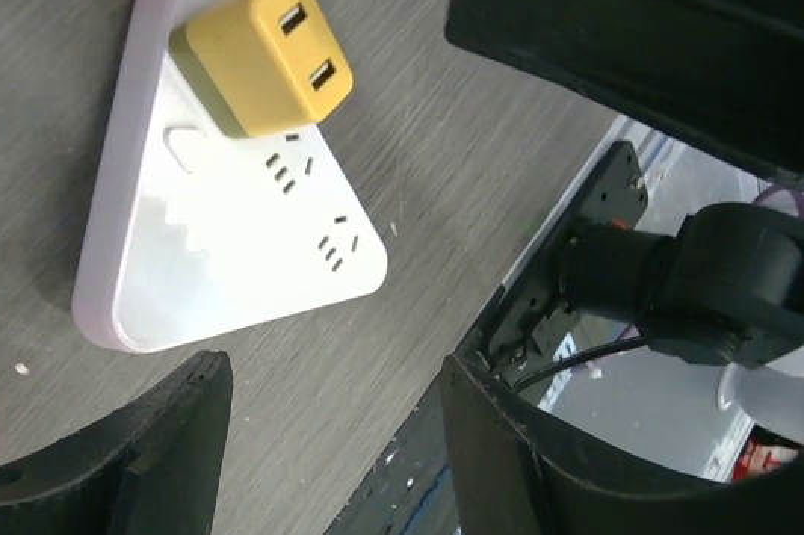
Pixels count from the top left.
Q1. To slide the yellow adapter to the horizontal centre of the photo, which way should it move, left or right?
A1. Right.

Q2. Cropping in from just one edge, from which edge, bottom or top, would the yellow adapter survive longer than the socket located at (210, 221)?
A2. Bottom.

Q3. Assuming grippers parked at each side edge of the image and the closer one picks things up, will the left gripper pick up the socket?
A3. Yes.

